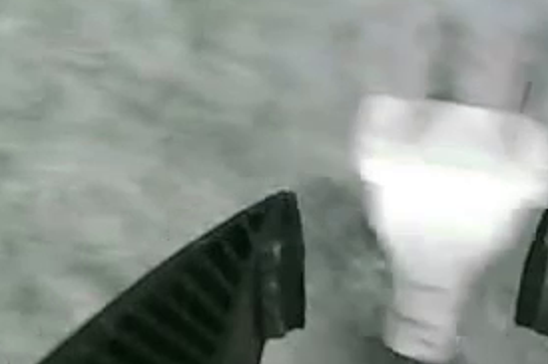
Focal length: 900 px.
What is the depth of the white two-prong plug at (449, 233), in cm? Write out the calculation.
True size ≈ 3.4 cm
Endpoints: (433, 363), (465, 105)
Size in the image = √((465 - 433)² + (363 - 105)²) = 260 px
Distance = focal length × true size / size in the image = 900 × 3.4 / 260 = 11.8 cm
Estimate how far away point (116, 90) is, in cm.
11.9
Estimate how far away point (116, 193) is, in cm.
12.7
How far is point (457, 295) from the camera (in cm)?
11.3
